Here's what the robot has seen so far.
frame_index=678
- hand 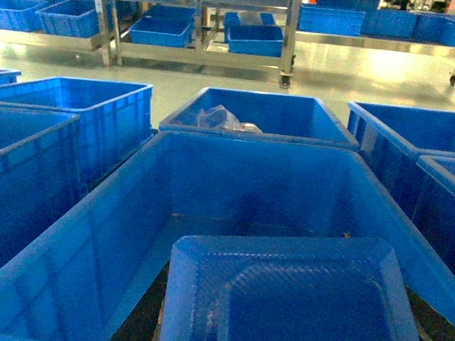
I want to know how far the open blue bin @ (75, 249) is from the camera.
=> approx. 11.1 inches
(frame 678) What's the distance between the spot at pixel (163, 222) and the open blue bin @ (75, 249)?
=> approx. 10.7 inches
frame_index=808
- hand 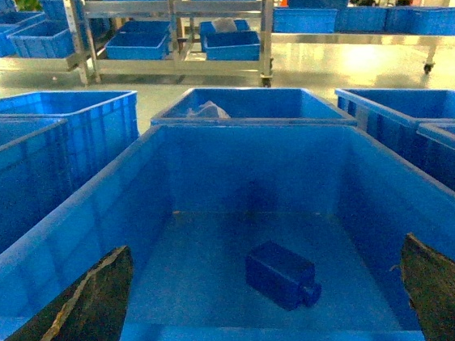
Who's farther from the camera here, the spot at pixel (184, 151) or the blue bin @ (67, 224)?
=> the spot at pixel (184, 151)
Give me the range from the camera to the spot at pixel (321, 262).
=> approx. 17.0 inches
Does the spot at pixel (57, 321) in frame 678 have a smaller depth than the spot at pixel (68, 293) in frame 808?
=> no
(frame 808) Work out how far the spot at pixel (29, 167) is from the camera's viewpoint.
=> approx. 18.3 inches
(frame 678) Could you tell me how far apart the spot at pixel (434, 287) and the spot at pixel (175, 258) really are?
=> approx. 10.1 inches
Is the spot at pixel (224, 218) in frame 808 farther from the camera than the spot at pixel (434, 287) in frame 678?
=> yes
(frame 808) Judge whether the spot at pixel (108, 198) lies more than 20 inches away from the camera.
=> no
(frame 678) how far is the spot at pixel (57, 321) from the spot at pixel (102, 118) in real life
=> approx. 20.6 inches
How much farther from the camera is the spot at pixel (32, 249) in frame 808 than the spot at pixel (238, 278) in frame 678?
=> 5.4 inches
